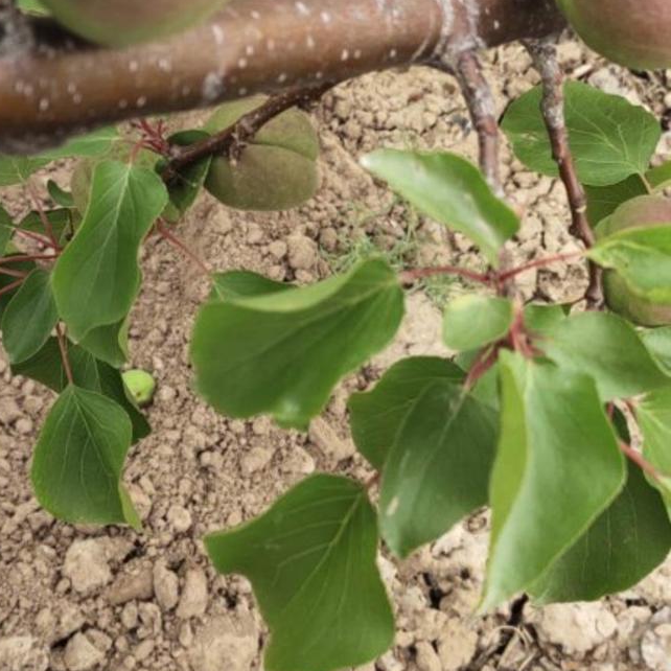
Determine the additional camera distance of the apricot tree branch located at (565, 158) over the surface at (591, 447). 54 mm
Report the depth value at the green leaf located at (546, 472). 354 mm
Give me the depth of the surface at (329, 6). 382 mm
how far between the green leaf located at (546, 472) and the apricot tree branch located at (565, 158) 84 mm
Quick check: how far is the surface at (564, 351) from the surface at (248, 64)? 87 mm
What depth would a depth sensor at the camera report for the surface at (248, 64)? 366 mm
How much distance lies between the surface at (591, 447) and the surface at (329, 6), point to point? 105 mm
